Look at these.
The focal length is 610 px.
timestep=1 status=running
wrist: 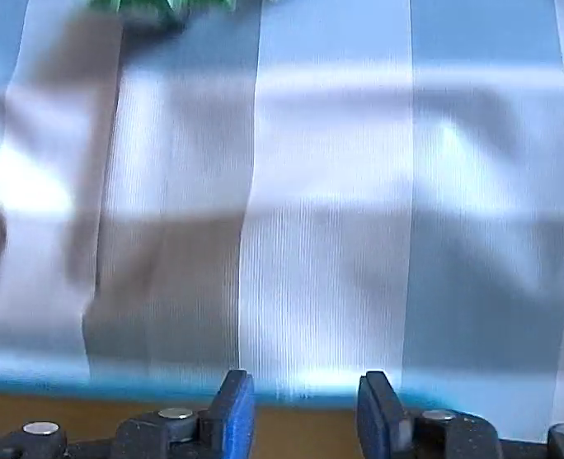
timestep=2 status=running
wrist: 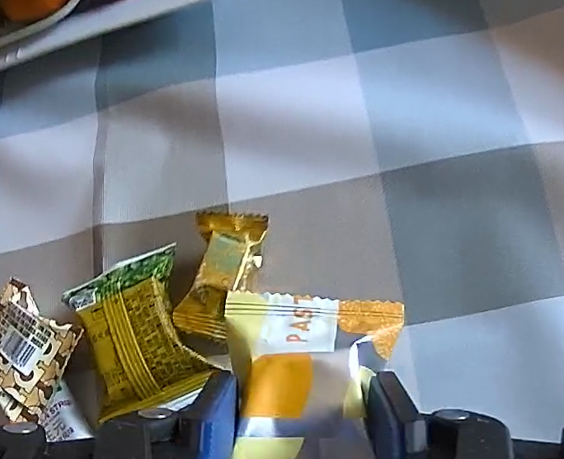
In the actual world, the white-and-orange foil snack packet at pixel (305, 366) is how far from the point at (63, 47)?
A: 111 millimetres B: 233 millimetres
B: 233 millimetres
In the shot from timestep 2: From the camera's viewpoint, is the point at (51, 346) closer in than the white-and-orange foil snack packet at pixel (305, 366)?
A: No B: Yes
A: No
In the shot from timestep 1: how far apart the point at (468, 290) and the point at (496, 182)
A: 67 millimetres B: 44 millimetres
B: 44 millimetres
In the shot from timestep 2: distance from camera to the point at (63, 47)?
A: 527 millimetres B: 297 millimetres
B: 297 millimetres
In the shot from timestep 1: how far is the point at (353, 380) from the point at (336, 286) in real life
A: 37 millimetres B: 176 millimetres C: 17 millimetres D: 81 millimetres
A: 37 millimetres
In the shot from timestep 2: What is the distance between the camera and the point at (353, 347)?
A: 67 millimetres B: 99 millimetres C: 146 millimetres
C: 146 millimetres
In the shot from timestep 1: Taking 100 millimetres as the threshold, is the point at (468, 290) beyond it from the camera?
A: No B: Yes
B: Yes
